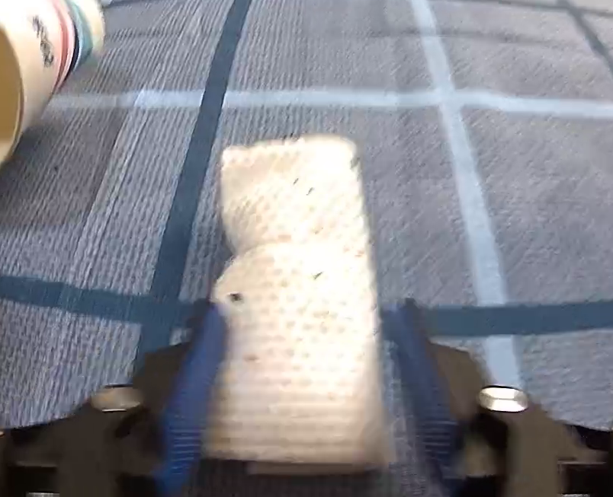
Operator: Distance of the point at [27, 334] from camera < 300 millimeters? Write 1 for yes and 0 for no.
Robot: 1
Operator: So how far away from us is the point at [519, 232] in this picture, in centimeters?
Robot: Roughly 15.3 centimeters from the viewpoint.
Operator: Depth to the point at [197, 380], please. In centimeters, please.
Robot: It's 8.8 centimeters away.
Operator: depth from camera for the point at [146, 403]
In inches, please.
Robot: 3.0 inches or so.
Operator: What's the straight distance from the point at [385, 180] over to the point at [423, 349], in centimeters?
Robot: I get 8.7 centimeters.
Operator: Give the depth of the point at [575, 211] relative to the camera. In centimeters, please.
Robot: About 15.6 centimeters from the camera.
